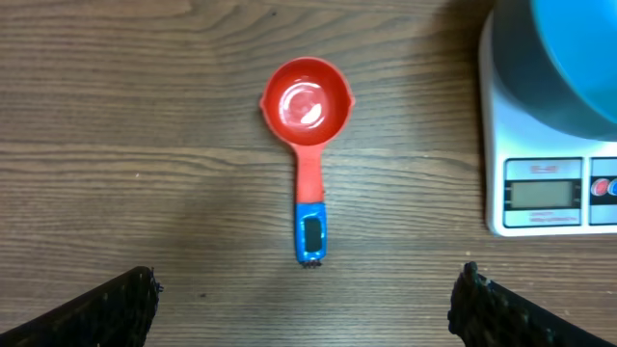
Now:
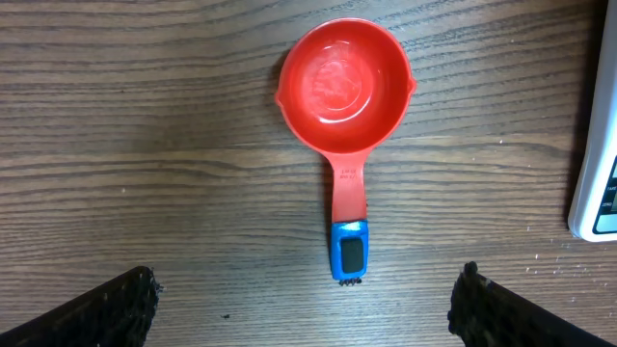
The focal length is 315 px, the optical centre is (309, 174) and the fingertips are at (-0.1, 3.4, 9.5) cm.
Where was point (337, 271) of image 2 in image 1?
[301, 250]
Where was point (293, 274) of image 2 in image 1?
[264, 257]
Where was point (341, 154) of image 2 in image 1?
[305, 146]
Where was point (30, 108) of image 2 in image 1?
[84, 110]
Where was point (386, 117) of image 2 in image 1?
[335, 121]
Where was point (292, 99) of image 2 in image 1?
[271, 105]
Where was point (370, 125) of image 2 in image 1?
[326, 131]
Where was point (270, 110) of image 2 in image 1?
[257, 123]
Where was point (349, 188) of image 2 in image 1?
[310, 174]
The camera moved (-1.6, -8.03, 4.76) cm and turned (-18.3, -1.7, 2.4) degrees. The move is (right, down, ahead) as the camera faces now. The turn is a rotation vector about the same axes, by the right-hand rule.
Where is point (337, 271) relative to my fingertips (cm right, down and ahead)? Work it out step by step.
In image 1: (301, 250)
Lens distortion: small
With the camera's turn undone = (301, 250) rotated by (18.3, 1.7, -2.4) degrees = (312, 148)
Disparity in y = 148 - 271 = -123 px
Pixels from centre = 148 - 174 = -26 px
Depth = (focal length * move down - pixels from centre * move ahead) / disparity = (315 * (-8.03) - (-26) * 4.76) / (-123) = (-2529.45 - (-123.76)) / (-123) = -2405.69 / (-123) = 19.6 cm
Right of the camera = (x - centre x) * depth / focal length = (337 - 309) * 19.6 / 315 = 1.7 cm
Down from the camera = (y - centre y) * depth / focal length = (271 - 174) * 19.6 / 315 = 6.0 cm
Offset = (right, down, depth) - fingertips = (1.7, 6.0, 19.6) - (-0.1, 3.4, 9.5) = (1.8, 2.6, 10.1) cm
If I closed now, would that point be between the fingertips? no
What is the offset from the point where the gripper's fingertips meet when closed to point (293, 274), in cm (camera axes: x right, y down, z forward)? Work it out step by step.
In image 1: (264, 257)
Lens distortion: small
With the camera's turn undone = (264, 257) rotated by (18.3, 1.7, -2.4) degrees = (276, 156)
Disparity in y = 156 - 274 = -118 px
Pixels from centre = 156 - 174 = -18 px
Depth = (focal length * move down - pixels from centre * move ahead) / disparity = (315 * (-8.03) - (-18) * 4.76) / (-118) = (-2529.45 - (-85.68)) / (-118) = -2443.77 / (-118) = 20.7 cm
Right of the camera = (x - centre x) * depth / focal length = (293 - 309) * 20.7 / 315 = -1.1 cm
Down from the camera = (y - centre y) * depth / focal length = (274 - 174) * 20.7 / 315 = 6.6 cm
Offset = (right, down, depth) - fingertips = (-1.1, 6.6, 20.7) - (-0.1, 3.4, 9.5) = (-1.0, 3.2, 11.2) cm
If I closed now, would that point be between the fingertips? no
